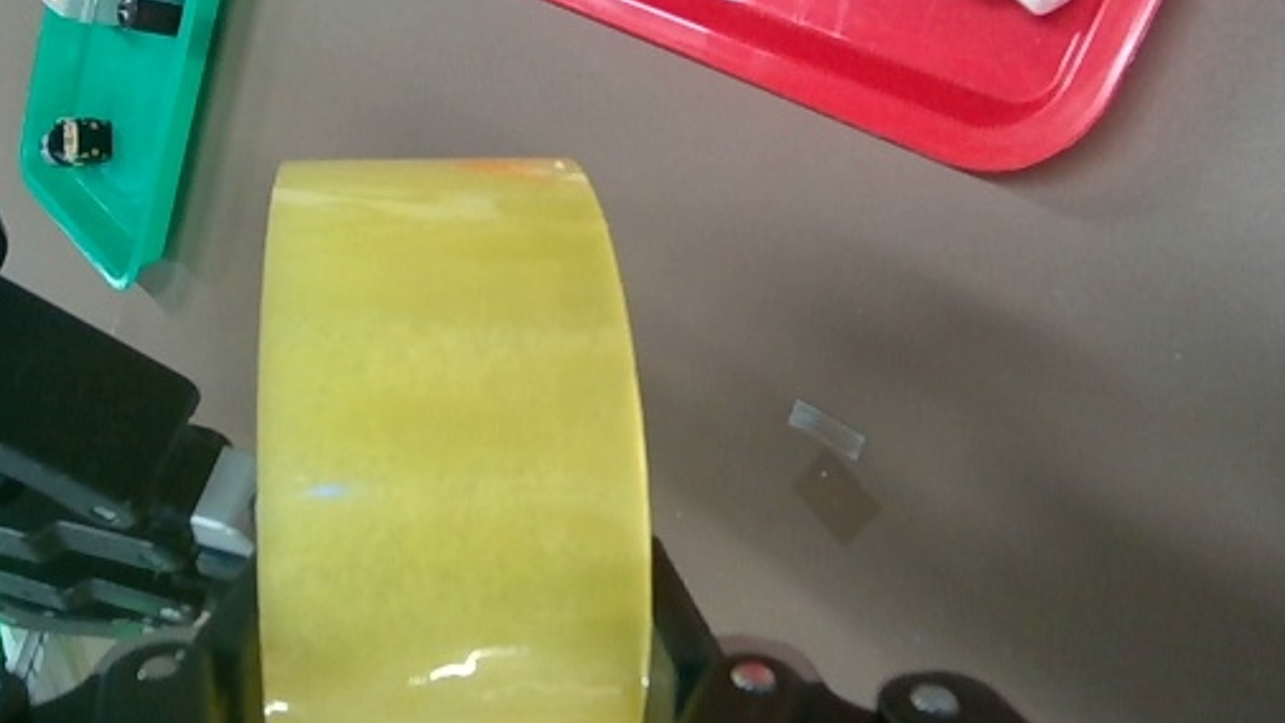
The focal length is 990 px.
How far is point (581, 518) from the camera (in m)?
0.13
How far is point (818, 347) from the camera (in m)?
0.38
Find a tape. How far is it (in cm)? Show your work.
Location: (441, 454)
Opposite edges: (260, 498), (644, 494)
Span in pixels = √((644 - 260)² + (498 - 494)²) = 384 px
Real span ≈ 4.9 cm
Distance = focal length · real span / span in pixels = 990 · 4.9 / 384 = 12.6 cm
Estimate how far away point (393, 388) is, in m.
0.13
